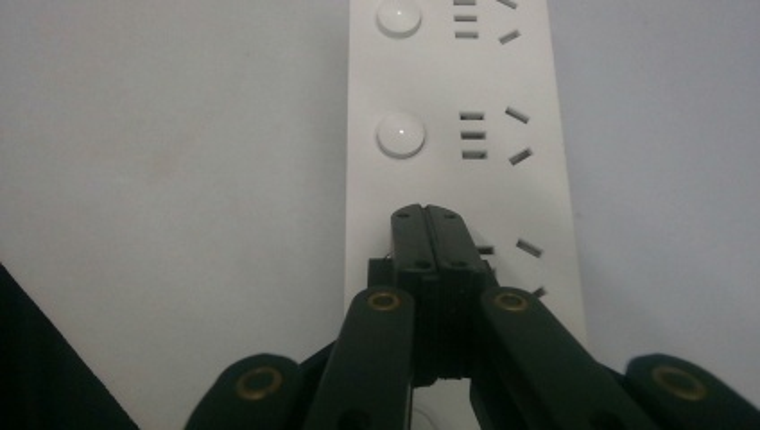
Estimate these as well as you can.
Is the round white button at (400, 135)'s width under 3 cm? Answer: Yes.
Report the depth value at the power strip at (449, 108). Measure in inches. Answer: Maybe 4.7 in.
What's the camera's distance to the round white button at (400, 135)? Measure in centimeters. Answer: Roughly 11.6 cm from the viewpoint.
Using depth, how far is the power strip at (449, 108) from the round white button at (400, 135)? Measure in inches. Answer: roughly 0.7 in
